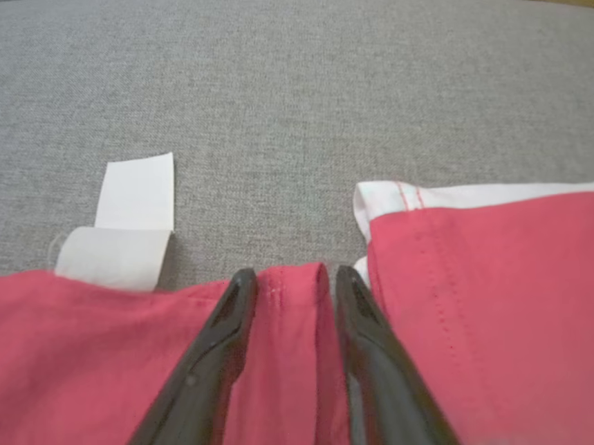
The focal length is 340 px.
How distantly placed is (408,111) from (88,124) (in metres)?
0.129

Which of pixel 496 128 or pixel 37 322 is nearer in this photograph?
pixel 37 322

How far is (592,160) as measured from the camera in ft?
0.446

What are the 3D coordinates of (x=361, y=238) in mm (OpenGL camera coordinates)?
(22, -6, -115)

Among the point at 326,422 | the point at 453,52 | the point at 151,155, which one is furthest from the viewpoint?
the point at 453,52

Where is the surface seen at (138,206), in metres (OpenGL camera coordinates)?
(-0.055, 0.006, -0.118)

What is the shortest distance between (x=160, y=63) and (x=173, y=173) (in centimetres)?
6.5

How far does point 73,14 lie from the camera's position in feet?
0.596

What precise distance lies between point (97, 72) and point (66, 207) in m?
0.071

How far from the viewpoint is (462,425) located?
2.55 inches

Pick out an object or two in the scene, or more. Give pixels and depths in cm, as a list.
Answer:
- white-edged red panel (539, 320): 7.5 cm
- sofa cushion (290, 78): 15.2 cm
- white strip (124, 230): 11.1 cm

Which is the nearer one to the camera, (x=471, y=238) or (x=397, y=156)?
(x=471, y=238)

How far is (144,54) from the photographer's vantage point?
16.0 centimetres

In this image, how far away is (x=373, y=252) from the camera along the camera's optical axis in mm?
96

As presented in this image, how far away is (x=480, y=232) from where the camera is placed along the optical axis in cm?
9.3

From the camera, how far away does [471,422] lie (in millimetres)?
65

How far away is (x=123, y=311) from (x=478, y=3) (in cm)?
23.4

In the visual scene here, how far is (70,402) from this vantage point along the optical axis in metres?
0.090
